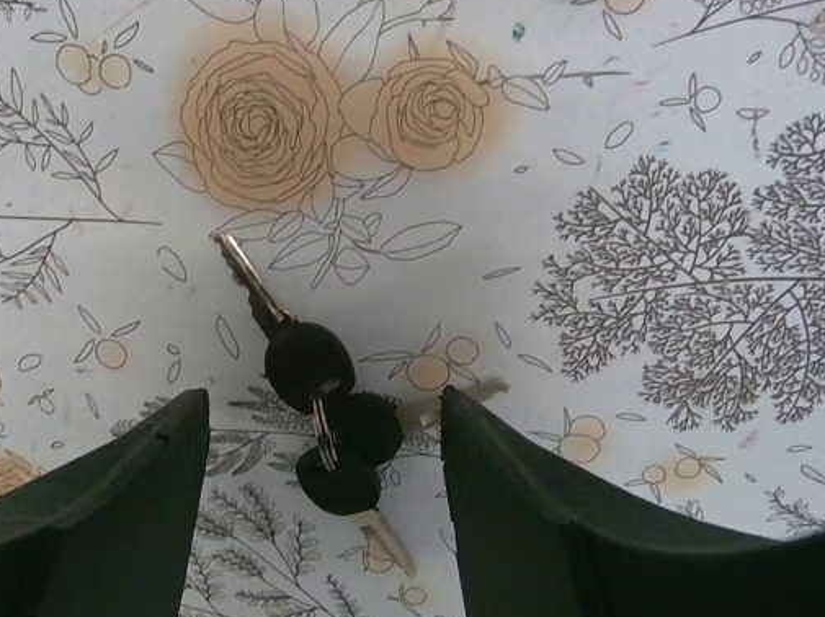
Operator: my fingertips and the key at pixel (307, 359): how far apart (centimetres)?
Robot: About 2.2 cm.
